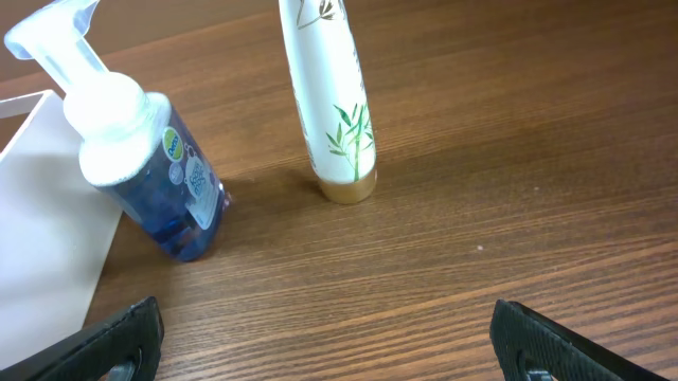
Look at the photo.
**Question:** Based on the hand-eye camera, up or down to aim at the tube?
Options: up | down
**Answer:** up

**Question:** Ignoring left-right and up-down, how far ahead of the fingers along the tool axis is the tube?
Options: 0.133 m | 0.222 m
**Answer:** 0.133 m

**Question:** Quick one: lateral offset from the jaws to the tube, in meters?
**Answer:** left: 0.002 m

